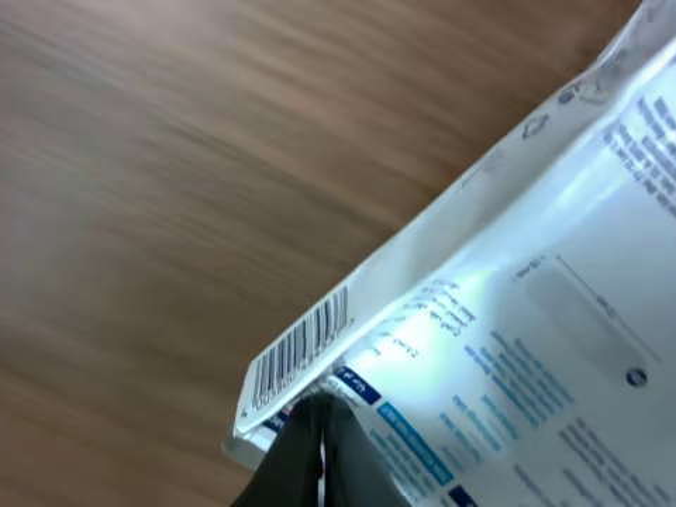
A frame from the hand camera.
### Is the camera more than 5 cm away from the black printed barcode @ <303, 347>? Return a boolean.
True

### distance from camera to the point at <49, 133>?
9.2 cm.

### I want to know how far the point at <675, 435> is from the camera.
10.4 cm.

